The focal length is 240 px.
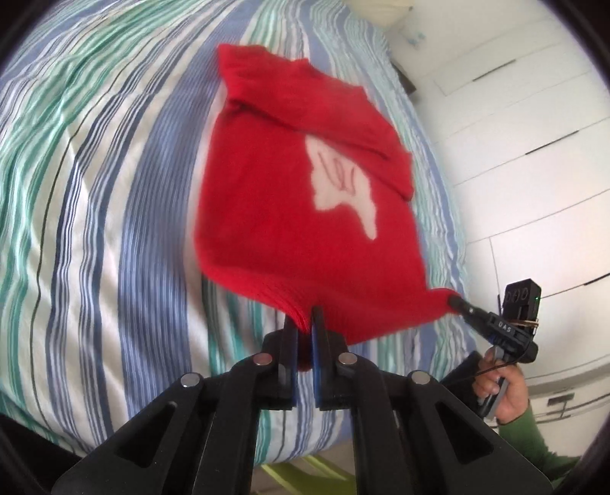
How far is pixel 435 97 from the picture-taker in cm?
132.8

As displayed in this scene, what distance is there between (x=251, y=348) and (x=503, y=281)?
1261 mm

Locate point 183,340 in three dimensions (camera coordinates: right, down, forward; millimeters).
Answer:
(-83, 62, 143)

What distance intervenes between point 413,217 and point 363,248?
203mm

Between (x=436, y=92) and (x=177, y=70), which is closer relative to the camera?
(x=177, y=70)

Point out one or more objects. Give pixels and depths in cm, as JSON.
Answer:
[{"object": "striped bedspread", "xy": [114, 190], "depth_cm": 13.4}, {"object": "red knitted sweater", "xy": [275, 213], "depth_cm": 21.7}]

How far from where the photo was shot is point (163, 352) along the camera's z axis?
5.17 inches

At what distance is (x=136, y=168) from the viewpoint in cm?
14.9

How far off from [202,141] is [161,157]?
4.7 cm

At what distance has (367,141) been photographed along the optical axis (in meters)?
0.358

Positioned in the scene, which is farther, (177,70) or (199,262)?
(177,70)

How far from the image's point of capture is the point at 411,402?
2.20 inches

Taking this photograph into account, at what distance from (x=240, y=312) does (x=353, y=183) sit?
23.3cm

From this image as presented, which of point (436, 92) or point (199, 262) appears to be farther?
point (436, 92)

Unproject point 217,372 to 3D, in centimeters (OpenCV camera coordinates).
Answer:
(-6.2, 8.9, 15.0)

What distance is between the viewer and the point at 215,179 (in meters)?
0.191

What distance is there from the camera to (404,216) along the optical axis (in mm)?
378

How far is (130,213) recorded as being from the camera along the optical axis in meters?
0.140
